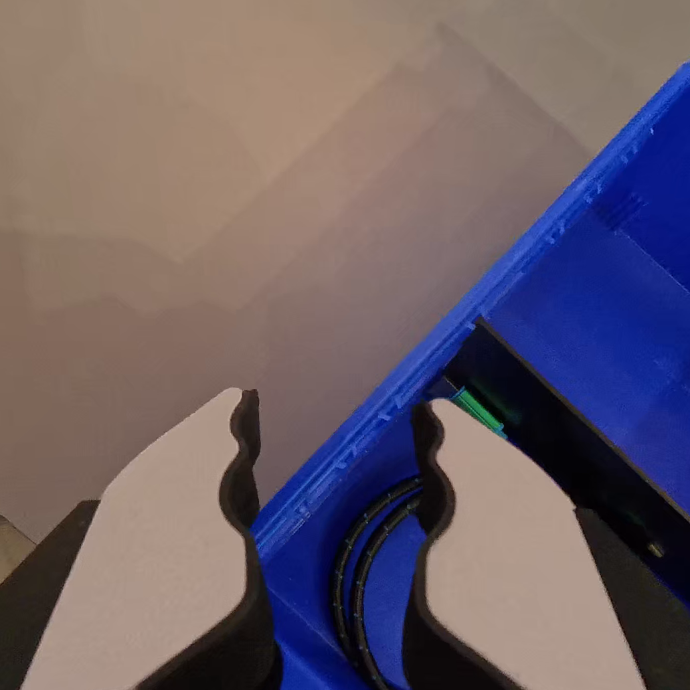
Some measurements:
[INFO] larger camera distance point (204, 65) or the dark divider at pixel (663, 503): point (204, 65)
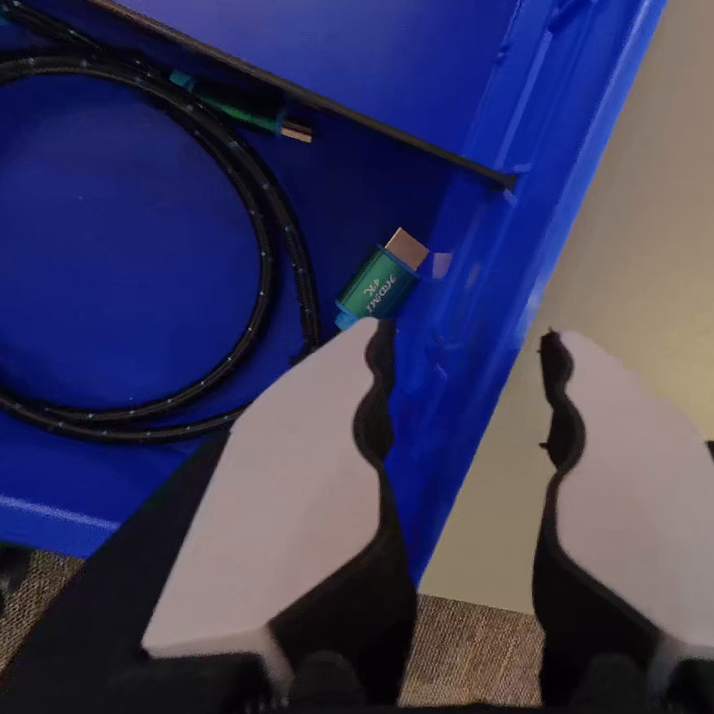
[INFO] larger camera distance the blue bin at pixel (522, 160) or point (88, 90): point (88, 90)
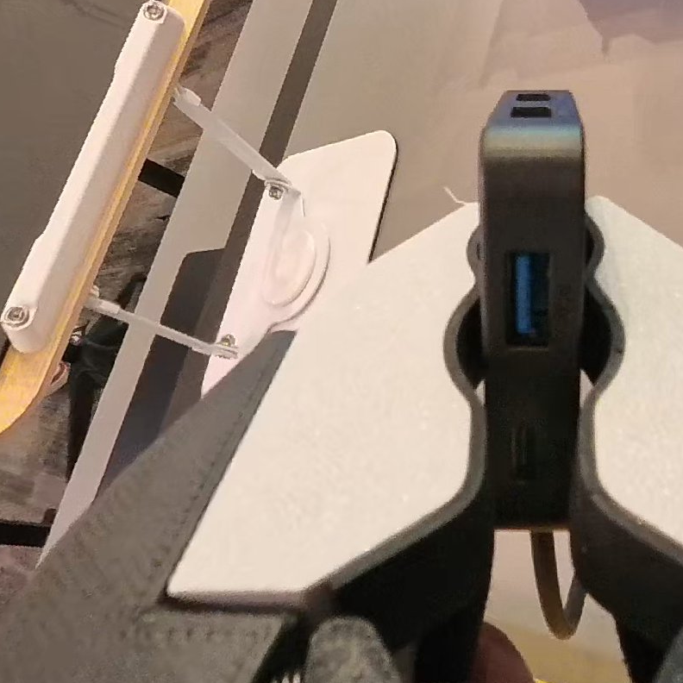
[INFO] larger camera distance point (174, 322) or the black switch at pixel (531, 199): point (174, 322)
